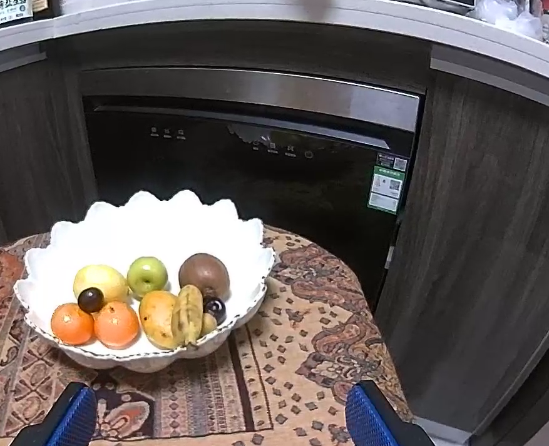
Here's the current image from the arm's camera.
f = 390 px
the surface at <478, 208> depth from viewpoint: 20in
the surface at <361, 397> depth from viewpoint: 4in
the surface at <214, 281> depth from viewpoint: 16in
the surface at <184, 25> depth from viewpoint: 21in
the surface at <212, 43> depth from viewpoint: 21in
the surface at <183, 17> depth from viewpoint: 19in
